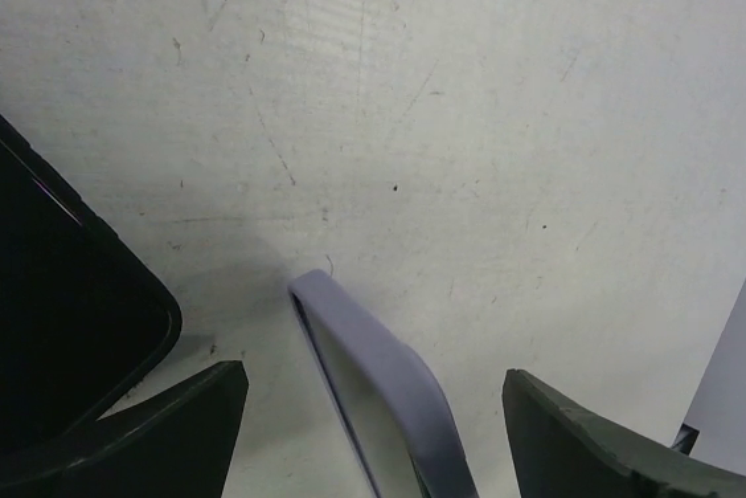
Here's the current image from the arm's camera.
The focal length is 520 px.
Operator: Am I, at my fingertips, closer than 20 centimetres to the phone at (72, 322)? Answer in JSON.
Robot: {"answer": true}
